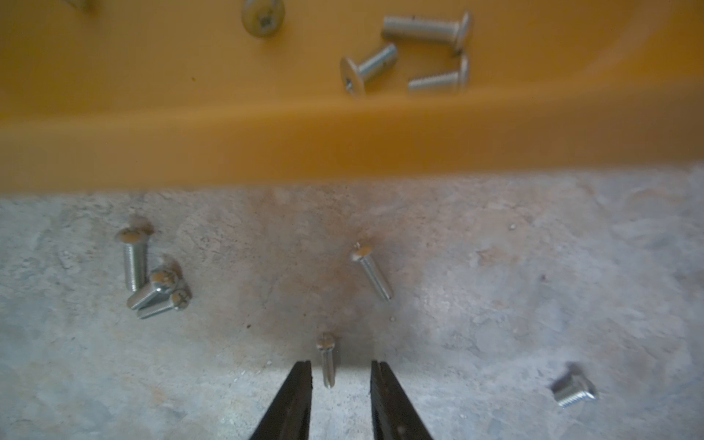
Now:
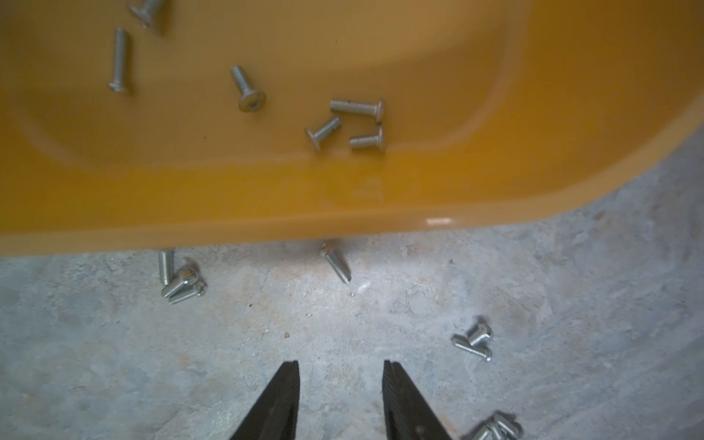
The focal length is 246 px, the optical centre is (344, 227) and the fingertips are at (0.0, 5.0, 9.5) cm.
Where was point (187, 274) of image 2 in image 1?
[162, 278]
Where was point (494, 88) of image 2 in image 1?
out of view
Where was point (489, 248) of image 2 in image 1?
[604, 261]
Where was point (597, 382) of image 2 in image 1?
out of view
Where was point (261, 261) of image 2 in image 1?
[266, 264]
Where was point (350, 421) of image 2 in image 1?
out of view
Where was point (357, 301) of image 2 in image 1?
[398, 329]
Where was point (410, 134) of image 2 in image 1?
[501, 75]
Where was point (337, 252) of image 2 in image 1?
[375, 256]
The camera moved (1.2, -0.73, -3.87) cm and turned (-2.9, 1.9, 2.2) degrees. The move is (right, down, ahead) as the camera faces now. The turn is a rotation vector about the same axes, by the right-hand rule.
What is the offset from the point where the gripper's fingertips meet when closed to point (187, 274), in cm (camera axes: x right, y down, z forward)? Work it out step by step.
In image 1: (162, 278)
Lens distortion: small
Without the rotation = (162, 278) rotated by (2.9, -1.9, -2.2) degrees = (153, 273)
Disparity in x = 153 − 187 = -34 px
Pixels from centre = 153 − 344 = -191 px
Depth = (focal length × move right − pixels from centre × move ahead) ÷ disparity = (246 × 1.2 − (-191) × (-3.87)) ÷ (-34) = (295.2 − 739.17) ÷ (-34) = -443.97 ÷ (-34) = 13.1 cm
Right of the camera ≈ -8.3 cm
Down from the camera ≈ 2.3 cm
From the fingertips = (right, down, depth) − fingertips = (-8.3, 2.3, 13.1) − (0.0, 5.0, 9.5) = (-8.3, -2.7, 3.6) cm
Between the fingers? no
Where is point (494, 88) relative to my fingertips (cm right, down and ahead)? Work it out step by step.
In image 1: out of view, so can't triangulate
Depth ≈ 10.1 cm
Right of the camera ≈ 6.2 cm
Down from the camera ≈ -5.4 cm
From the fingertips = (right, down, depth) − fingertips = (6.2, -5.4, 10.1) − (0.0, 5.0, 9.5) = (6.2, -10.4, 0.6) cm
Between the fingers? no
